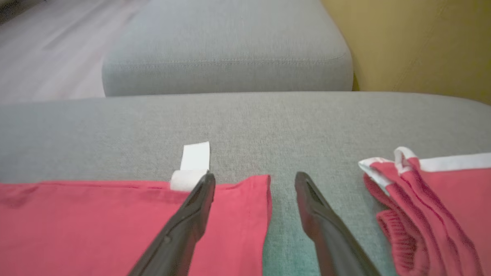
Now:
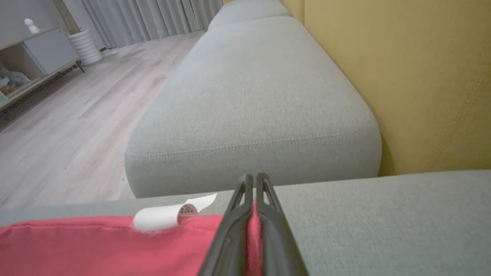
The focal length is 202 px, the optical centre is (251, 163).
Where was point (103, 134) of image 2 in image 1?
[71, 67]
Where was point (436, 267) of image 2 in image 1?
[375, 134]
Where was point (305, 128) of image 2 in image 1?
[286, 51]
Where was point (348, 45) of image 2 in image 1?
out of view
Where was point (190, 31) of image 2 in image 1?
out of view
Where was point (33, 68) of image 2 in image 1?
out of view
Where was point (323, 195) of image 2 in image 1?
[294, 93]
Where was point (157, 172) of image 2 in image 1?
[137, 82]
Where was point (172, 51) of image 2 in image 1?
out of view
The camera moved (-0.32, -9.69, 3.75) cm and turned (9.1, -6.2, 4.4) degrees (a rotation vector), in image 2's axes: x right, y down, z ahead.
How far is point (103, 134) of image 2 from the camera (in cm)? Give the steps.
Same point in image 1: (71, 67)
Lens distortion: too large to triangulate
Depth ~ 116.5 cm
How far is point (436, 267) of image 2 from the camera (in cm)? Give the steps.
Same point in image 1: (375, 134)
Lens distortion: too large to triangulate
Depth ~ 16.3 cm
